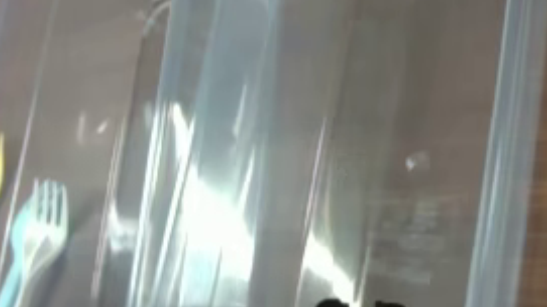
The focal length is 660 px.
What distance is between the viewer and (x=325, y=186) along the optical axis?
0.357 m

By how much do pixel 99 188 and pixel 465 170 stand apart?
24.2 cm

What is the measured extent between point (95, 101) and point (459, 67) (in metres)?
0.256

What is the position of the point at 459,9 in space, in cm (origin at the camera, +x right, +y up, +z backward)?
(9.9, 7.7, -33.7)

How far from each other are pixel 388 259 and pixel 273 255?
66mm

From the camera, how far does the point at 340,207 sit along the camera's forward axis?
350 millimetres

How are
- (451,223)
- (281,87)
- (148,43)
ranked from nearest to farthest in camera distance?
(451,223), (281,87), (148,43)

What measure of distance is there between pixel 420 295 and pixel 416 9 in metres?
0.152

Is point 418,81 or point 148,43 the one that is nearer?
point 418,81

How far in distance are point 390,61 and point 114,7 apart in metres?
0.212

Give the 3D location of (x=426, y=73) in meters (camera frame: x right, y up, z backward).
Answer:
(0.082, 0.042, -0.340)

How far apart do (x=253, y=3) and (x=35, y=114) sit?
248 millimetres

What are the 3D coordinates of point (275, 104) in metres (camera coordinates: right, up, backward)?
(0.002, 0.027, -0.351)

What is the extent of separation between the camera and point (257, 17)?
31.6cm

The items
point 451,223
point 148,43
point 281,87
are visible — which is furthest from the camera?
point 148,43

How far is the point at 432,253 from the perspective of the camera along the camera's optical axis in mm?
318

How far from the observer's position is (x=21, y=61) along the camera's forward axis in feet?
1.335

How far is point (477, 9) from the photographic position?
1.085ft

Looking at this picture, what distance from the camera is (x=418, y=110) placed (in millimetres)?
338

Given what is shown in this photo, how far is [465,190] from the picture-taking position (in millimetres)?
316

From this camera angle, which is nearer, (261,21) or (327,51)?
(261,21)

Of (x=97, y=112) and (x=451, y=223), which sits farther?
(x=97, y=112)

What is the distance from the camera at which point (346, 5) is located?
370 millimetres
